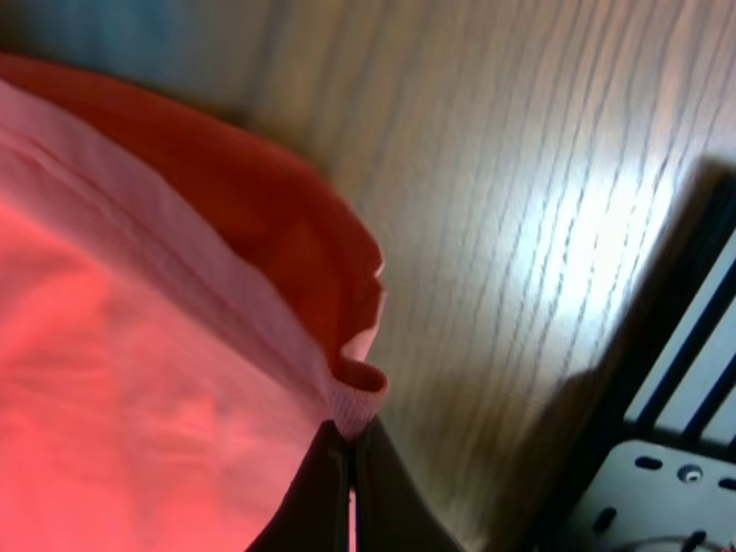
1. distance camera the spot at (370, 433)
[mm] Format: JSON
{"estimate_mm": 84}
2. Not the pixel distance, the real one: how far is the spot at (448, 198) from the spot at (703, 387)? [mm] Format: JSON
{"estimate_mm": 124}
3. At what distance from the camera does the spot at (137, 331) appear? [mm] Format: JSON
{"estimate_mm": 216}
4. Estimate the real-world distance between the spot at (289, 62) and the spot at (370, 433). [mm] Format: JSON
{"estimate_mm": 141}
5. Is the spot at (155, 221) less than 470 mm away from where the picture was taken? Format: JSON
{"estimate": true}
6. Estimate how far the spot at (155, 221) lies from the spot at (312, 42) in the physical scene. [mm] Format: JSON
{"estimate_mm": 91}
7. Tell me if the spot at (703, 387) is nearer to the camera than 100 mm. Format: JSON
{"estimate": false}
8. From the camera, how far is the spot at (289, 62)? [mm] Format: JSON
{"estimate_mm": 176}
